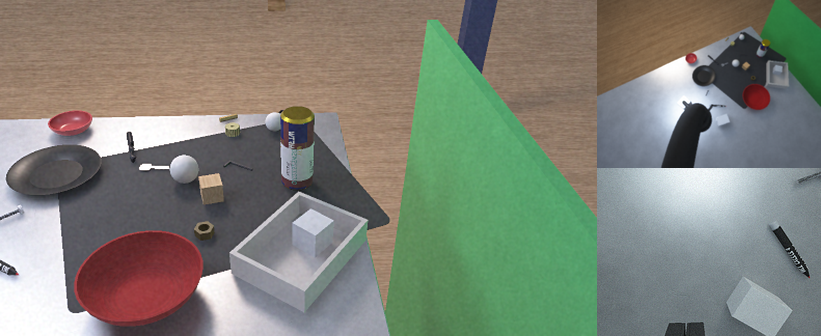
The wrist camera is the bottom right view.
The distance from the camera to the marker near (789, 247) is 33.1 cm.
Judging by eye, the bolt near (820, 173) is 32.1 cm from the camera.
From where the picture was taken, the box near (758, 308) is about 29.8 cm away.
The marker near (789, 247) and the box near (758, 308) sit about 9.9 cm from each other.
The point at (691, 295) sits 34.4 cm from the camera.
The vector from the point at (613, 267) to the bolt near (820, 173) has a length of 31.7 cm.
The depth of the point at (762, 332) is 30.4 cm.
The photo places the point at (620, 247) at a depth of 32.6 cm.
